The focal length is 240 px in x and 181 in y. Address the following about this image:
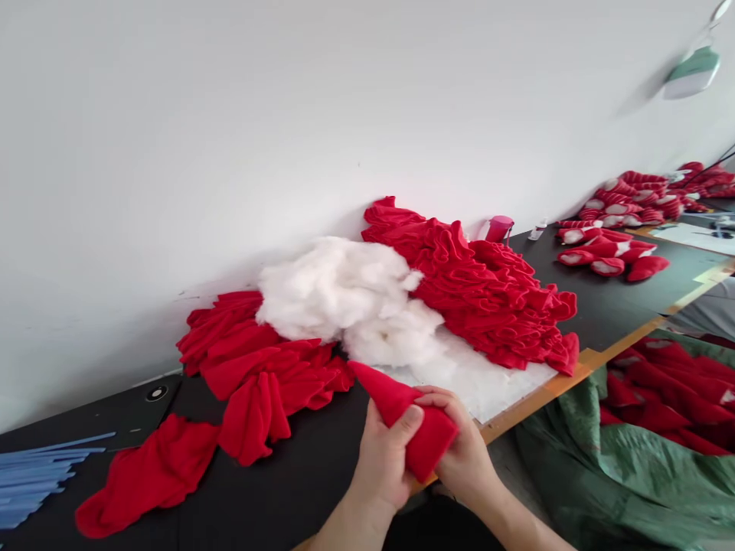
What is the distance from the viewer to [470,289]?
0.49 meters

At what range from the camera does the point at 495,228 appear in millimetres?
914

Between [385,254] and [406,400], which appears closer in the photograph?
[406,400]

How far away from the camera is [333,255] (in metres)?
0.52

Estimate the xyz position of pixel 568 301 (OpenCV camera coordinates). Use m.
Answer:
(0.442, 0.076, 0.542)

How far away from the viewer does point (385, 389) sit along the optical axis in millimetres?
290

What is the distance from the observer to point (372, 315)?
52.4 cm

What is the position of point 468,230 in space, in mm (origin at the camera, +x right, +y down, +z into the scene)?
(396, -238, 964)

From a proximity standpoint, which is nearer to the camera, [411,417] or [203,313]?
[411,417]

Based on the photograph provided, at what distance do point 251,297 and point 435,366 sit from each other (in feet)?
1.63

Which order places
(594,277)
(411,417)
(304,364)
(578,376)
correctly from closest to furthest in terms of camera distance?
(411,417) → (304,364) → (578,376) → (594,277)

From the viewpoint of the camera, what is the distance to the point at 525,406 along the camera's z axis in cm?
49.3

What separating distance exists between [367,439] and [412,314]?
0.30 meters

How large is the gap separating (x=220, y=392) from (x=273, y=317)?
0.22m

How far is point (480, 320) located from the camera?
549 mm

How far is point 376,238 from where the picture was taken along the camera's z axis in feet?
2.06

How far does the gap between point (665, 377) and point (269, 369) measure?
1266 mm

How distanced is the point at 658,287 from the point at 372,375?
1.03 meters

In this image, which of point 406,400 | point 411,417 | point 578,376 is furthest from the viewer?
point 578,376

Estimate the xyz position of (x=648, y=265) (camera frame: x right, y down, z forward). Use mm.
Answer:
(937, -43, 830)

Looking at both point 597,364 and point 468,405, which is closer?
point 468,405

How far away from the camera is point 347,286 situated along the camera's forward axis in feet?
1.70

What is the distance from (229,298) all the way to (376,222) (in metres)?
0.47
